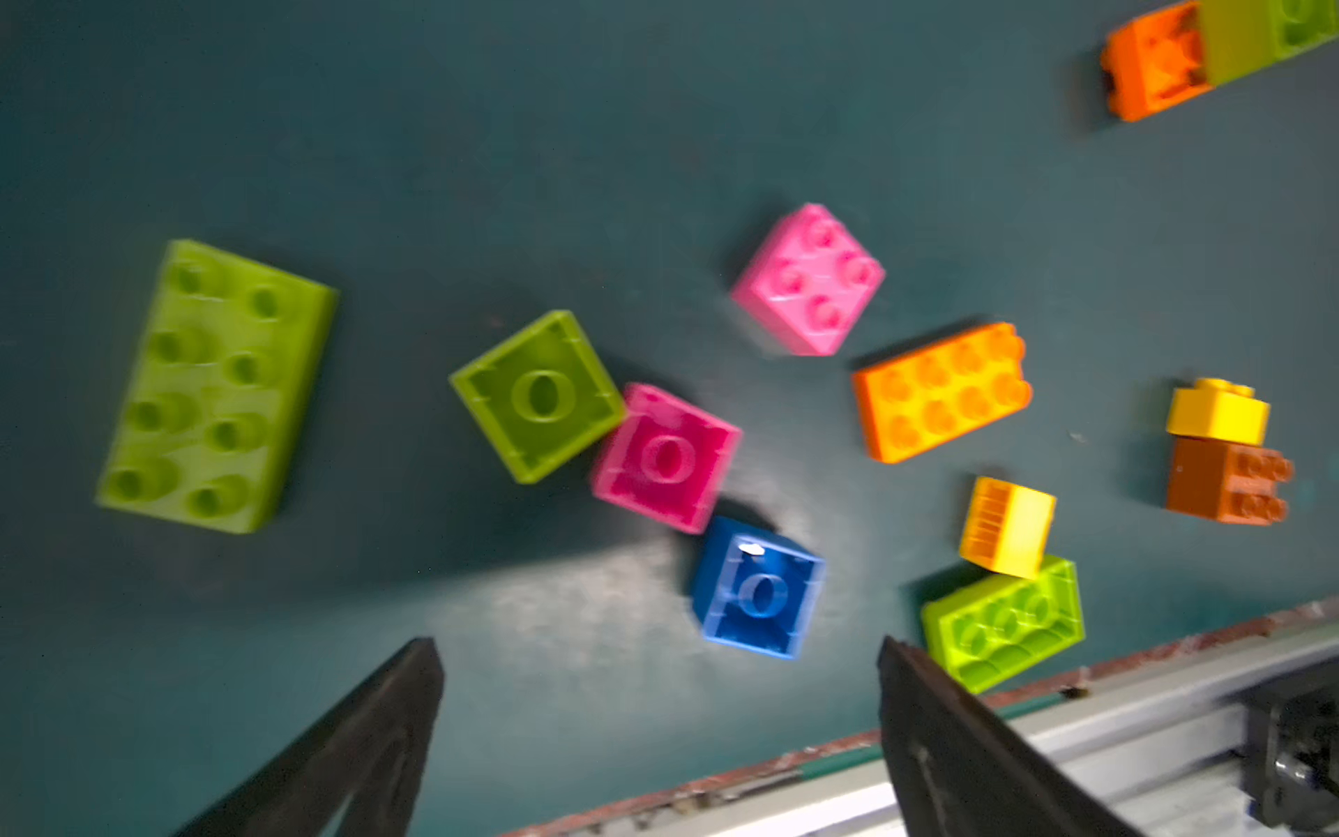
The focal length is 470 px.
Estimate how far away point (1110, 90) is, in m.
0.184
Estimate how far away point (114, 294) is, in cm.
11.6
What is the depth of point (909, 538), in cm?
17.7
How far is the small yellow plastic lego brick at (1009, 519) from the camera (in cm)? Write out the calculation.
Actual size ≈ 3.1 cm
Endpoints: (996, 572), (1018, 485)
Size in the image = √((1018 - 996)² + (572 - 485)²) = 90 px
Depth = focal length × actual size / size in the image = 470 × 3.1 / 90 = 16.2 cm
